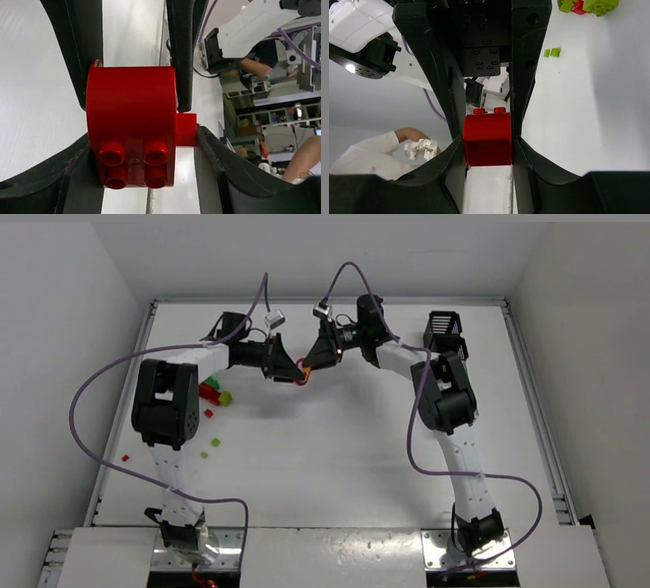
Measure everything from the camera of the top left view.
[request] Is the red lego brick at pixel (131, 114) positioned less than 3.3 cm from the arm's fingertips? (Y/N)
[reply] N.
